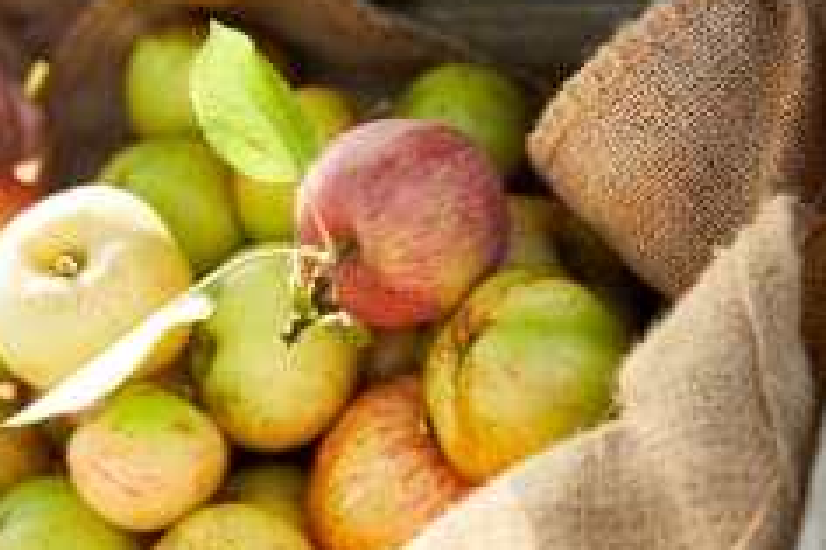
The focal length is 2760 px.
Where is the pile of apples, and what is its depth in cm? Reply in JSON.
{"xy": [271, 355], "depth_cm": 96.8}
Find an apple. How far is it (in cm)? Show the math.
Pixel: (400, 218)
Edges: (309, 282), (488, 159)
Span in pixels = √((488 − 309)² + (282 − 159)²) = 217 px
Actual span ≈ 7.4 cm
Distance = focal length × actual span ÷ span in pixels = 2760 × 7.4 ÷ 217 = 94.1 cm
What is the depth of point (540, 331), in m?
0.904
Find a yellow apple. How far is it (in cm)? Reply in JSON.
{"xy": [82, 282], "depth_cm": 98.3}
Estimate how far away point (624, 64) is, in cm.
91.5
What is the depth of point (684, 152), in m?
0.913
